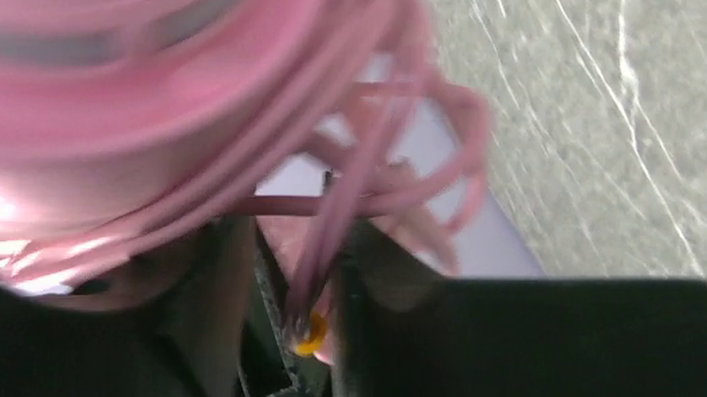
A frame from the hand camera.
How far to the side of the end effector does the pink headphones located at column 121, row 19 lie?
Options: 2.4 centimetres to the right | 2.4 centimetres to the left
2.4 centimetres to the left
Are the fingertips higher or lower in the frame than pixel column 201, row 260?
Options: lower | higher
higher
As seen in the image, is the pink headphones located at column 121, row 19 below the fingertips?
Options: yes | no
no
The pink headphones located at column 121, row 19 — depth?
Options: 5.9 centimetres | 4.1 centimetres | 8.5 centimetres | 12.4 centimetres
8.5 centimetres
